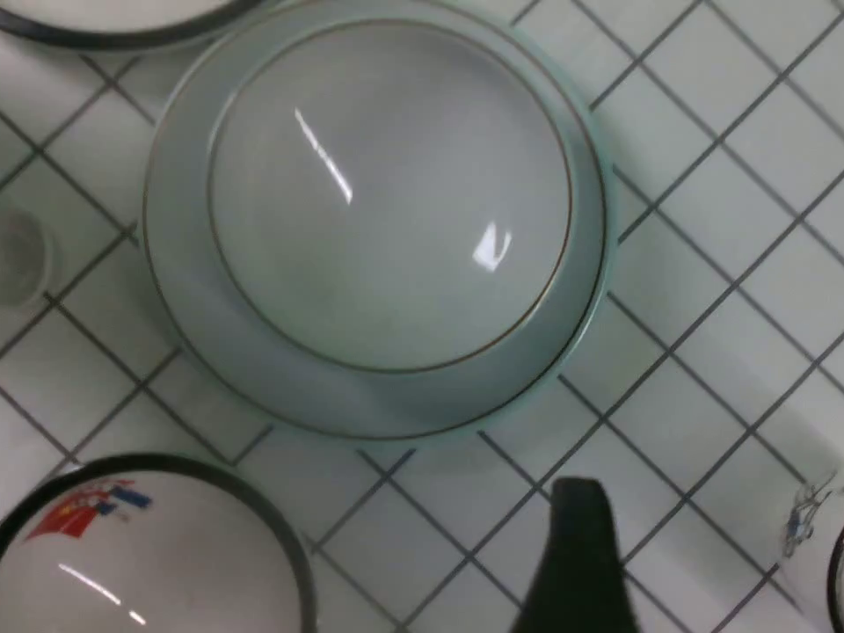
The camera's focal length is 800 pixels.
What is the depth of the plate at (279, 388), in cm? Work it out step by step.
Physical size ~ 18.0 cm
Edge pixels: (143, 220), (614, 220)
Size in the image = 614 - 143 = 471 px
Depth = focal length * physical size / size in the image = 800 * 18.0 / 471 = 30.6 cm
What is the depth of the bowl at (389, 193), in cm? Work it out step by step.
Physical size ~ 18.0 cm
Edge pixels: (142, 220), (615, 220)
Size in the image = 615 - 142 = 473 px
Depth = focal length * physical size / size in the image = 800 * 18.0 / 473 = 30.4 cm
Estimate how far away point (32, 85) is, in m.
0.318
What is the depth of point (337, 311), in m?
0.296
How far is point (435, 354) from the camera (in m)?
0.280
